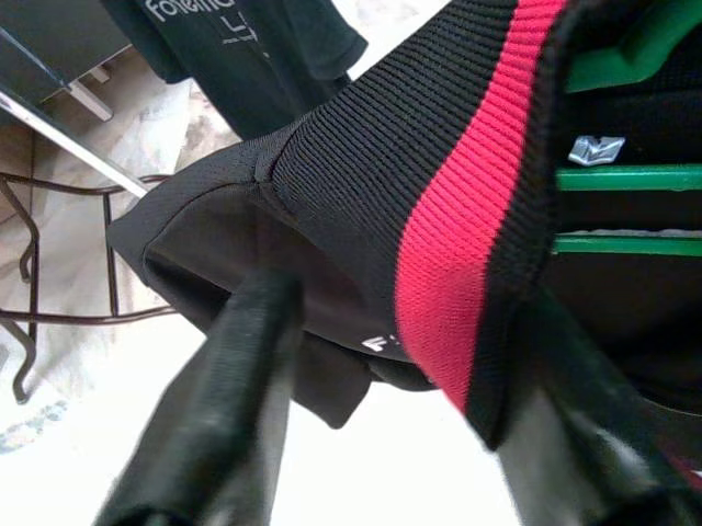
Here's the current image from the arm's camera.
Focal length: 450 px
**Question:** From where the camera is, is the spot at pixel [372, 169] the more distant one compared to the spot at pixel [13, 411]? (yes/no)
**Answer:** No.

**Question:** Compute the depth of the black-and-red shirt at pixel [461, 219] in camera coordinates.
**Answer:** 6.5 cm.

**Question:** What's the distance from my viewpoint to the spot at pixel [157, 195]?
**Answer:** 15.1 cm.

